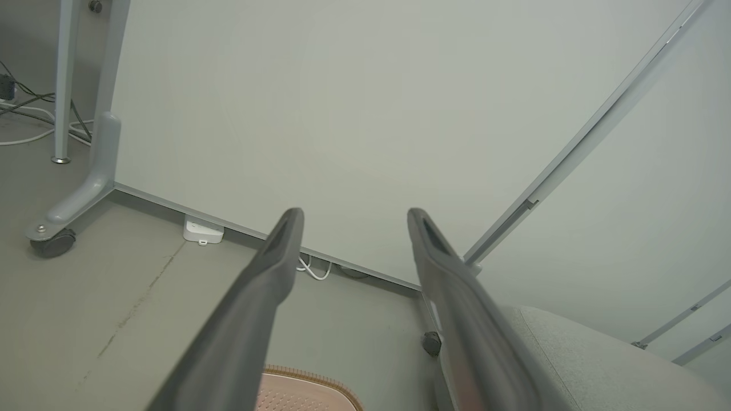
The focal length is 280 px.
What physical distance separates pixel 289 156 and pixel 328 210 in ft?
0.578

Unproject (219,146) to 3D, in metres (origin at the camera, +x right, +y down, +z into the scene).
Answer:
(-0.330, -0.112, 0.625)

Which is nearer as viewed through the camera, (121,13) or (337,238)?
(121,13)

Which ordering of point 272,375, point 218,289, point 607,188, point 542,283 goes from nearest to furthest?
1. point 272,375
2. point 218,289
3. point 607,188
4. point 542,283

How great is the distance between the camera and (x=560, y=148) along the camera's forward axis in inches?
27.97

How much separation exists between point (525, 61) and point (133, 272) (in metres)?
0.955

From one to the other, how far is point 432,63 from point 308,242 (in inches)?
21.37

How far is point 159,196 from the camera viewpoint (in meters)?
0.673

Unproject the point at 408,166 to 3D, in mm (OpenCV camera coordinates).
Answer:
(105, -74, 697)

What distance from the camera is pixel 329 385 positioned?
44.8 cm

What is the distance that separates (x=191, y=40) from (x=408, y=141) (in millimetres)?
486

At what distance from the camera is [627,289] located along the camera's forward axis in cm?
106.4

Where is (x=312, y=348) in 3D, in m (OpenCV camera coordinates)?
(-0.126, 0.359, 0.653)

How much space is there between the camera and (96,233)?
1.976 ft

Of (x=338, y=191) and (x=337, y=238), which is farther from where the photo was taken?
(x=337, y=238)

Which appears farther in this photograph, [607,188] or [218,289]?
[607,188]

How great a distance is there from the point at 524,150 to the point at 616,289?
833 mm

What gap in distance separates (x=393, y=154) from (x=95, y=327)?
0.675m

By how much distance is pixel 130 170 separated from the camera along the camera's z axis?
633 mm

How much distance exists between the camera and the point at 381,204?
0.746 m

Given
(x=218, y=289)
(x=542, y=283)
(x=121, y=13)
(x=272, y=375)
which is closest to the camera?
(x=272, y=375)

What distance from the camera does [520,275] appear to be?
37.65 inches

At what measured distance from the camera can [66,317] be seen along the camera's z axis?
457 millimetres
